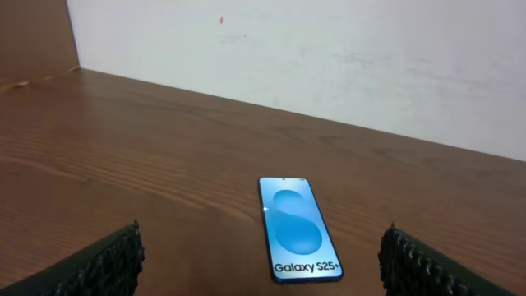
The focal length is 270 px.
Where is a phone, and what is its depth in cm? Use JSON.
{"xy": [304, 260], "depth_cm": 27.5}
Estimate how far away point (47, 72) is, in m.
0.567
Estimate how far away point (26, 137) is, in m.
0.386
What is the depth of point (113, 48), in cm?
60.7
